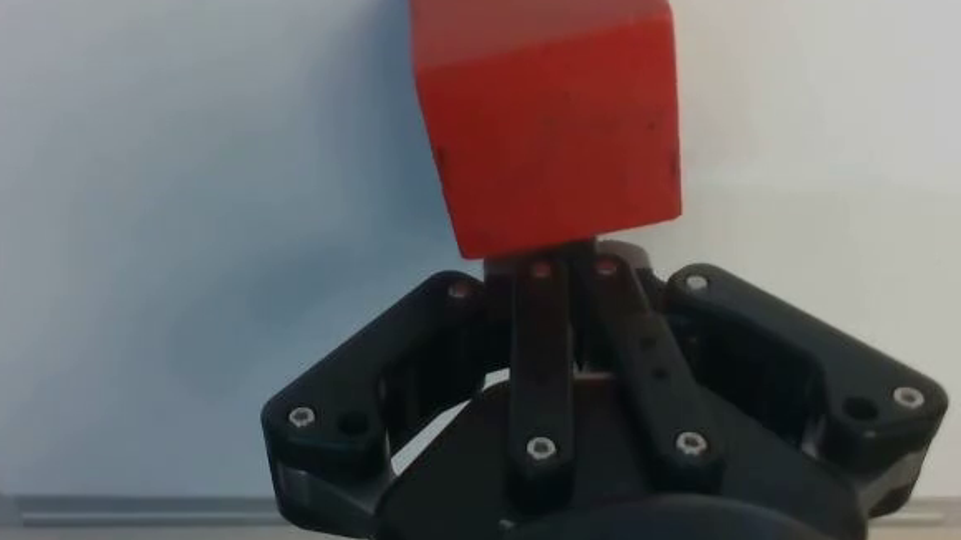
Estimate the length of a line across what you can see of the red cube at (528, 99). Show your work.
Physical size ≈ 4.5 cm
Edge pixels: (423, 108), (676, 87)
Apparent size = √((676 − 423)² + (108 − 87)²) = 254 px
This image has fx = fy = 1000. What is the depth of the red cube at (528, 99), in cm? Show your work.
Depth = focal length × physical size ÷ apparent size = 1000 × 4.5 ÷ 254 = 17.7 cm
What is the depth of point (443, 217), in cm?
28.4
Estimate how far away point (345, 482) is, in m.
0.161
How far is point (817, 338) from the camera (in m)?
0.170
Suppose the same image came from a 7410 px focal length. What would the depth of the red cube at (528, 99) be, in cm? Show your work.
Depth = focal length × physical size ÷ apparent size = 7410 × 4.5 ÷ 254 = 131.3 cm
